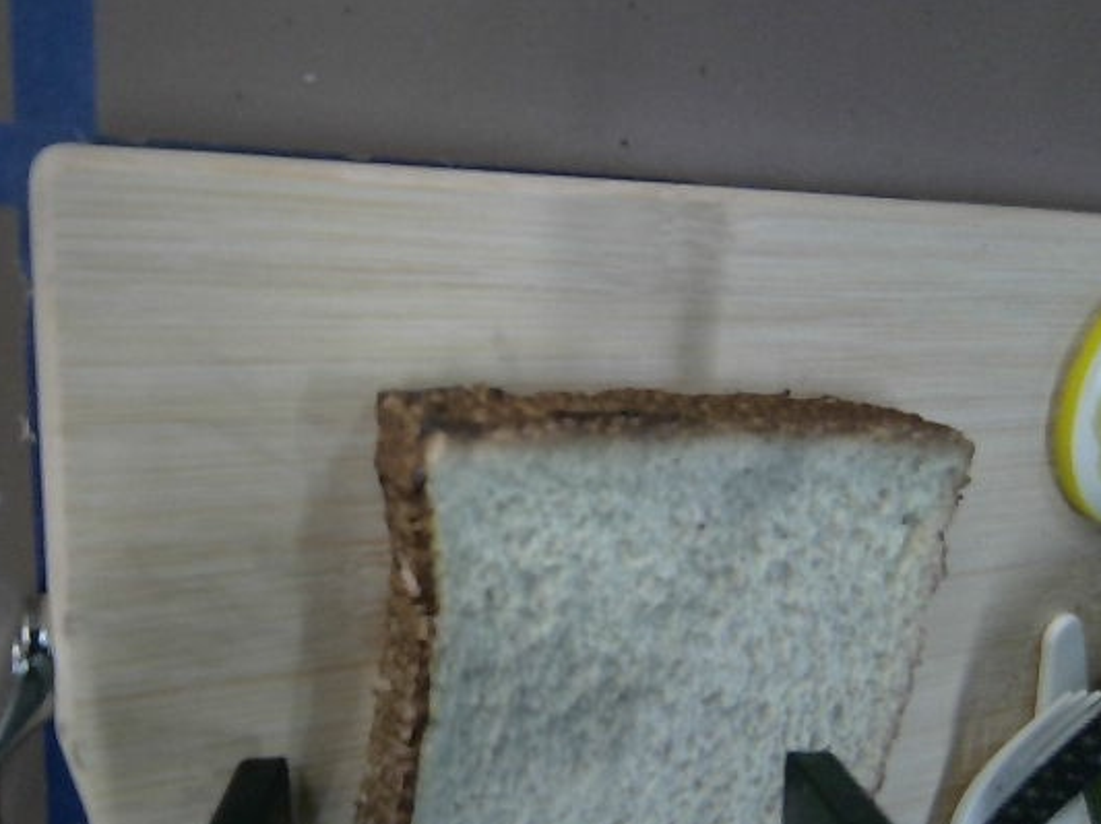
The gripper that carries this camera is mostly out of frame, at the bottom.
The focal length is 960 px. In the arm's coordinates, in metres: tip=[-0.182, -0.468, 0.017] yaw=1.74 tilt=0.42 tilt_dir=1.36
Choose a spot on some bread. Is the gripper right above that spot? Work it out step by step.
Bread: at (655, 591)
Where the gripper would land: (533, 794)
Offset right in the picture ≈ 0.018 m
Offset up in the picture ≈ 0.036 m
Picture right, in the arm's axes = (cos(yaw), sin(yaw)) = (cos(1.74), sin(1.74)) = (-0.168, 0.986)
Picture up, in the arm's axes = (-sin(yaw), cos(yaw)) = (-0.986, -0.168)
Move = offset right · picture right + offset up · picture up = 0.018 · (-0.168, 0.986) + 0.036 · (-0.986, -0.168) = (-0.039, 0.012) m
Goal = tip + move = (-0.182, -0.468) + (-0.039, 0.012) = (-0.221, -0.456) m
Length of the move = √((-0.039)² + 0.012²) = 0.041 m
Lined up (within 0.02 m)? 0.041 ≥ 0.02, so no
